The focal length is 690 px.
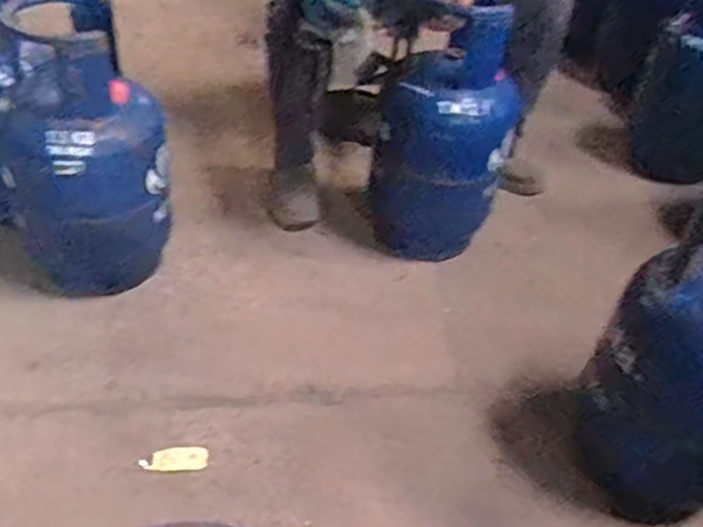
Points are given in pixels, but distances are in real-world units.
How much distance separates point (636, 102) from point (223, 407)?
1.975 metres

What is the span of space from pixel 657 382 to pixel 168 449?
78.5 cm

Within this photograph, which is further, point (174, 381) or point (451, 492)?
point (174, 381)

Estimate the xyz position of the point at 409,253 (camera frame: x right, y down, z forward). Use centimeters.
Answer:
(14.3, -2.2, 171.4)

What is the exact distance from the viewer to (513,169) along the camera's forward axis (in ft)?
6.275

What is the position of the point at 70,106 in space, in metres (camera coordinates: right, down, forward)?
(-0.470, -0.260, 1.163)

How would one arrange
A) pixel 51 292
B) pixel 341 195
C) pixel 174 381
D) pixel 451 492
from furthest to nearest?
pixel 341 195 > pixel 51 292 > pixel 174 381 > pixel 451 492

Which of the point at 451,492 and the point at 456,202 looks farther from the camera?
the point at 456,202

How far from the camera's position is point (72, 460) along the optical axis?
1.119 metres

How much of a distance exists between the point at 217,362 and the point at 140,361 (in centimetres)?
14.5

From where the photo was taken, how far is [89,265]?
4.549 feet

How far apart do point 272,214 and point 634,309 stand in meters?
0.896

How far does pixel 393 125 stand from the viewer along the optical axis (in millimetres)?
1529

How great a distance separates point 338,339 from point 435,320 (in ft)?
0.773

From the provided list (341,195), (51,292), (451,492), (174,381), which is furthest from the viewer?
(341,195)

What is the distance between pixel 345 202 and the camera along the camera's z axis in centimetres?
176.9

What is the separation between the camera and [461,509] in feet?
3.739

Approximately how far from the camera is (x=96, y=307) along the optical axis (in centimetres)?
138.4

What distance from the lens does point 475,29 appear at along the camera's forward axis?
1364mm

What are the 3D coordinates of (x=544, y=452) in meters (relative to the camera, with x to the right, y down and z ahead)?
(0.337, 0.332, 1.193)

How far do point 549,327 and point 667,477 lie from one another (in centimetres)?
57.4

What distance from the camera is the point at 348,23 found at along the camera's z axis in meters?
1.279

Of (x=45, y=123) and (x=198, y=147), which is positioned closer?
(x=45, y=123)
